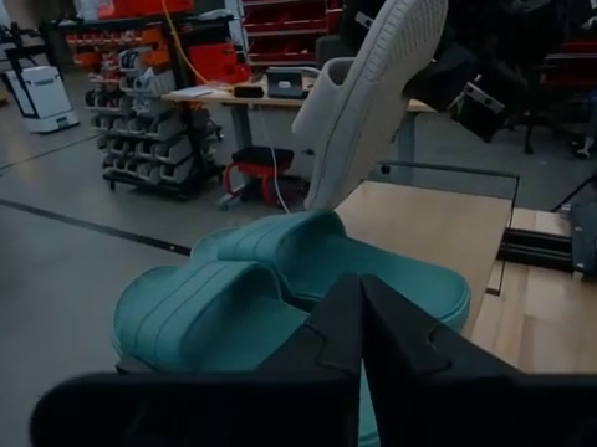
The point at (476, 61) sits 36 centimeters from the camera.
The point at (432, 204) sits 50 centimeters from the camera.
The point at (513, 174) sits 272 centimeters from the camera.
